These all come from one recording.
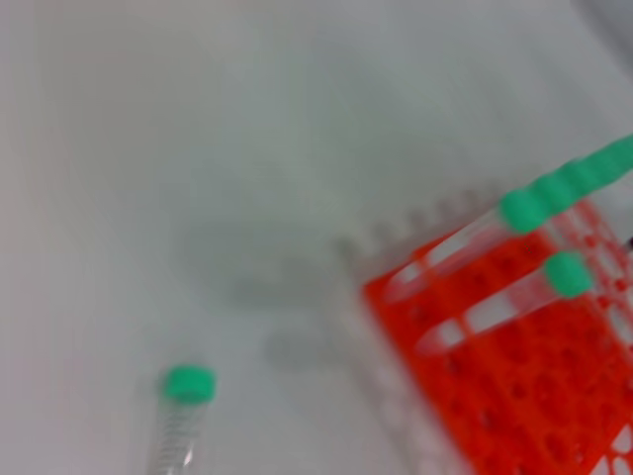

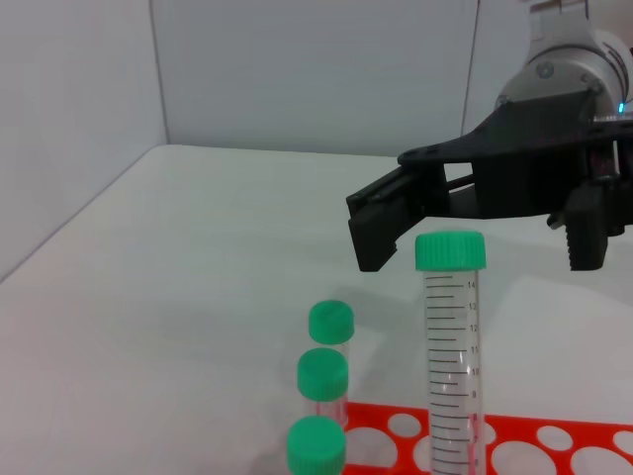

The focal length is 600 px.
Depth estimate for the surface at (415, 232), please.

The surface at (415, 232) sits 588 mm from the camera.

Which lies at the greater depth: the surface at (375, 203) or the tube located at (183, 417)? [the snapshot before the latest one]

Of the two, the surface at (375, 203) and the tube located at (183, 417), the farther is the surface at (375, 203).

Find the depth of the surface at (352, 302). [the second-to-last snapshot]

The depth of the surface at (352, 302) is 353 mm.

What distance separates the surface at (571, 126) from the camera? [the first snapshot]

Looking through the camera, the surface at (571, 126) is about 629 mm away.

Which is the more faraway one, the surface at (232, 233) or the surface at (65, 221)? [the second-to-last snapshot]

Depth comparison of the surface at (232, 233) and the surface at (65, 221): the farther is the surface at (232, 233).

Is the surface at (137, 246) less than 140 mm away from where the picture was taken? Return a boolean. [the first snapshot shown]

False

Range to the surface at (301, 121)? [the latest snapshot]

The z-distance from the camera to the surface at (301, 121) is 769 mm.

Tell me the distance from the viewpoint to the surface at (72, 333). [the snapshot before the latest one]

The distance between the lens and the surface at (72, 333) is 260 mm.

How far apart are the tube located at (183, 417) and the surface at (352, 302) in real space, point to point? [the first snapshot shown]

Between the tube located at (183, 417) and the surface at (352, 302), the distance is 124 mm.

